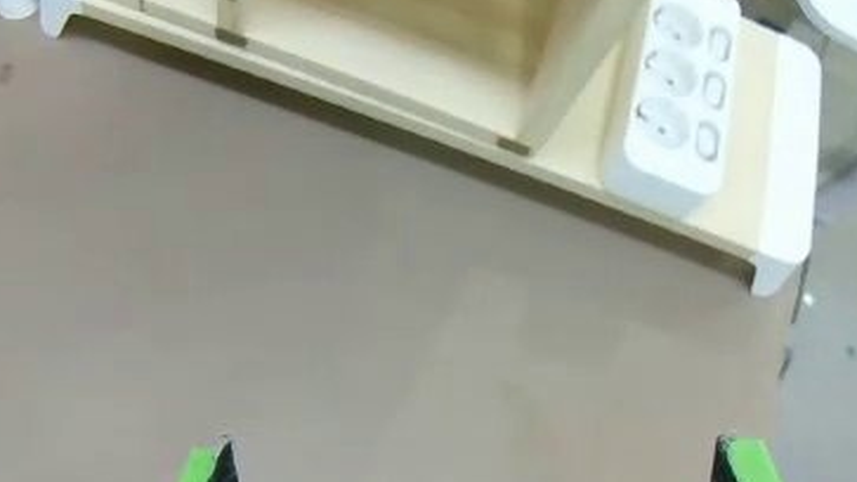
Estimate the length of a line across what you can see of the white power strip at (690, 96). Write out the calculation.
Actual size ≈ 7.8 cm
Edge pixels: (617, 84), (731, 103)
Size in pixels = √((731 − 617)² + (103 − 84)²) = 116 px
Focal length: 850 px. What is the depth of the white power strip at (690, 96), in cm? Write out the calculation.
Distance = focal length × actual size ÷ size in pixels = 850 × 7.8 ÷ 116 = 57.2 cm
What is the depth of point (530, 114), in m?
0.512
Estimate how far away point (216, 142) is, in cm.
54.8
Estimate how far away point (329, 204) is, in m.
0.551
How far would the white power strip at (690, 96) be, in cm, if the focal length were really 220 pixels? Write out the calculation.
Distance = focal length × actual size ÷ size in pixels = 220 × 7.8 ÷ 116 = 14.8 cm
